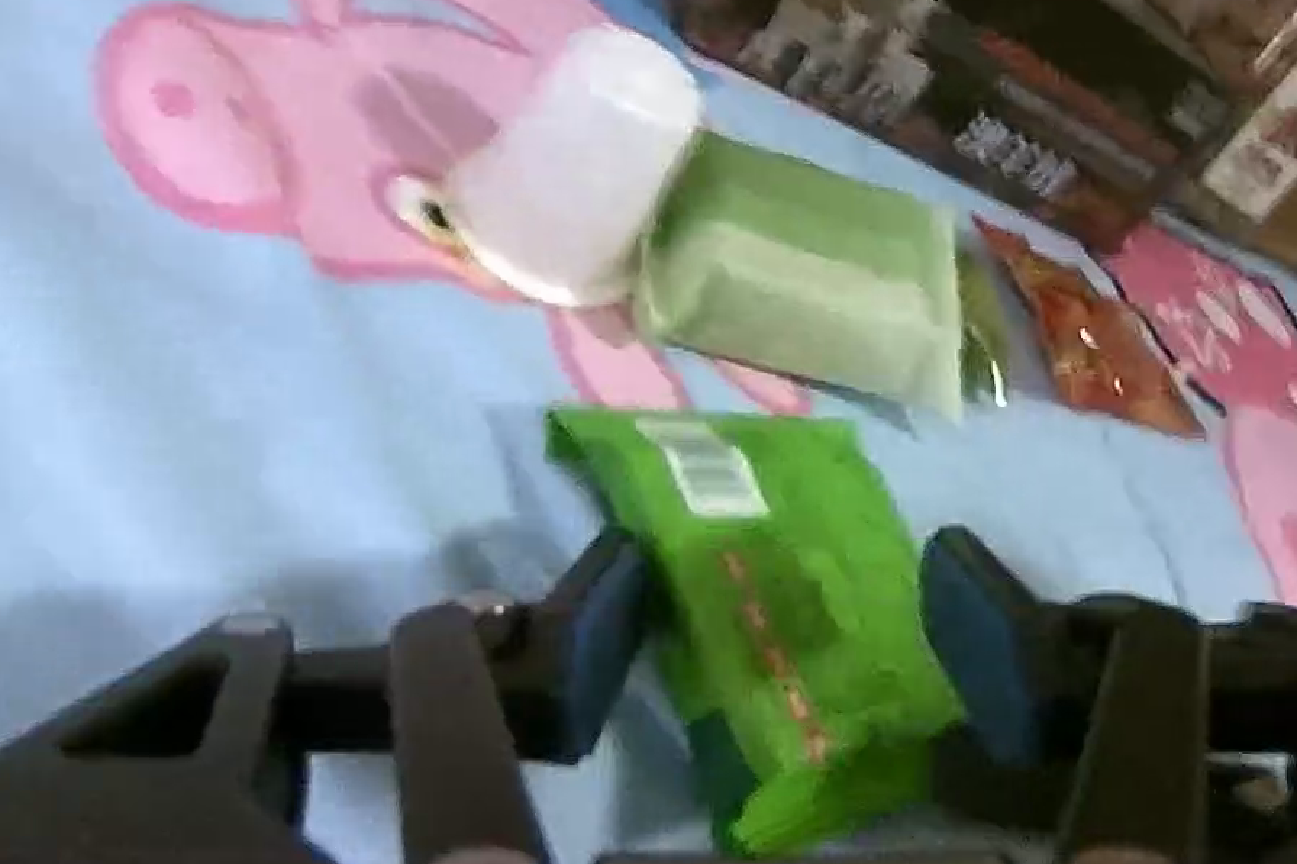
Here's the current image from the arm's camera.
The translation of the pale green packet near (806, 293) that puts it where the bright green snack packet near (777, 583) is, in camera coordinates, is 0 cm left, 4 cm down and 6 cm back.
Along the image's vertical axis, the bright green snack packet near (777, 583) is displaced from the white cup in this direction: down.
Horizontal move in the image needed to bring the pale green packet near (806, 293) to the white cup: left.
